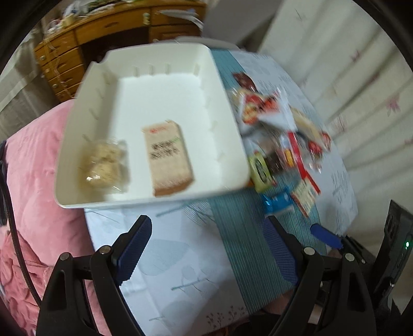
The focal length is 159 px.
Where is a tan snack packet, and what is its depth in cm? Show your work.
Location: (167, 157)
Endpoints: (149, 161), (187, 153)
Size in the image = √((187 - 149)² + (161 - 153)²) = 39 px
Real size ≈ 6.4 cm
Depth = focal length × real size / size in the image = 159 × 6.4 / 39 = 26.1 cm
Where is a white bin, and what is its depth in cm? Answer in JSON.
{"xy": [227, 144], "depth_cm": 23.1}
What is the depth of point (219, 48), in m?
0.413
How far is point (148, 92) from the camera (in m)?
0.301
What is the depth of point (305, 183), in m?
0.279
